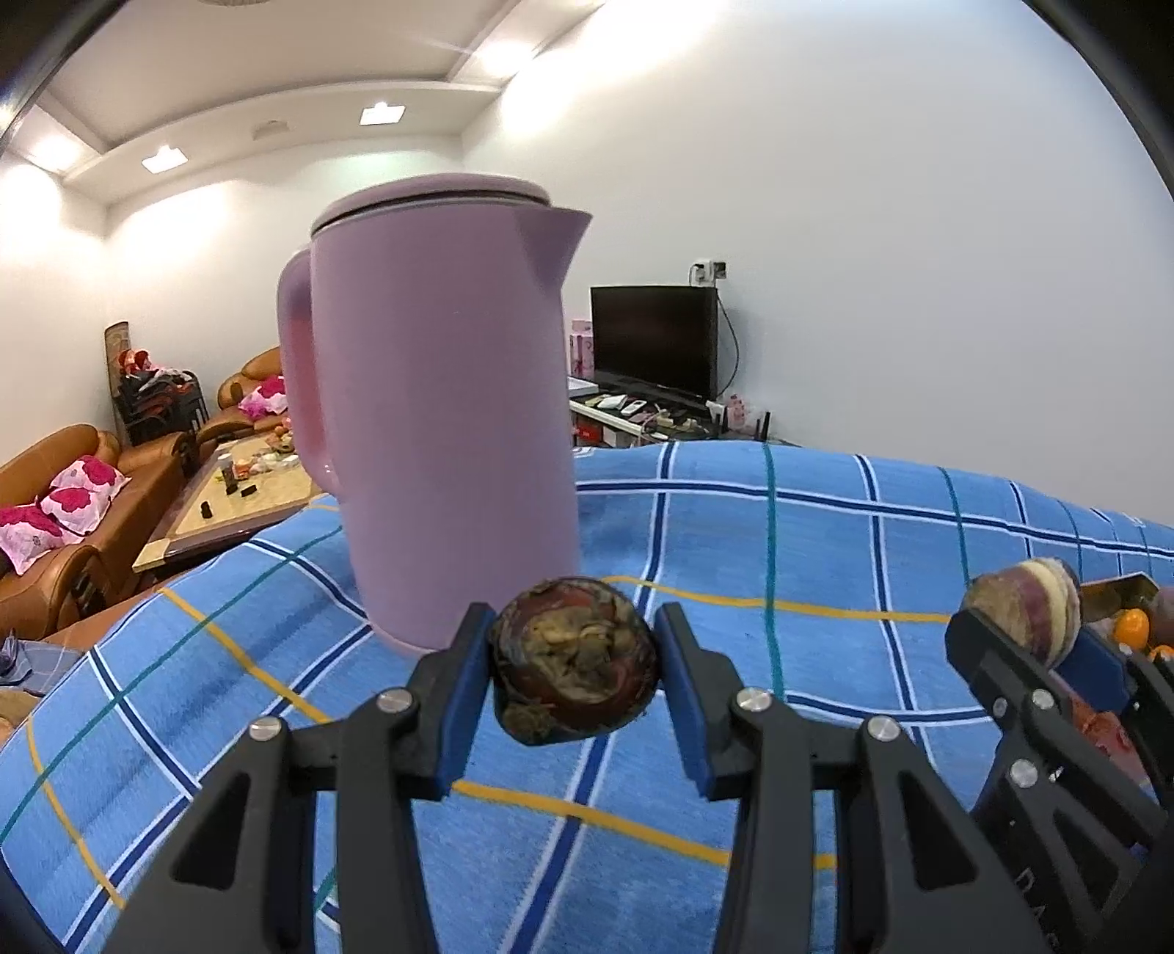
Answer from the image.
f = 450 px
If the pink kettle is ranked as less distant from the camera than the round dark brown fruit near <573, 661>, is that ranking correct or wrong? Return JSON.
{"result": "wrong"}
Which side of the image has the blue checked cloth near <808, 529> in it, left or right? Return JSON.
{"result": "right"}
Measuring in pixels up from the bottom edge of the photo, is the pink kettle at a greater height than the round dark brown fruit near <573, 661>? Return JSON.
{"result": "yes"}
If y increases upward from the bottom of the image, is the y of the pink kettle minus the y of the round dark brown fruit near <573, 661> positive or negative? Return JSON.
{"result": "positive"}
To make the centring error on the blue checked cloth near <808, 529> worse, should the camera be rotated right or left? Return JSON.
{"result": "left"}
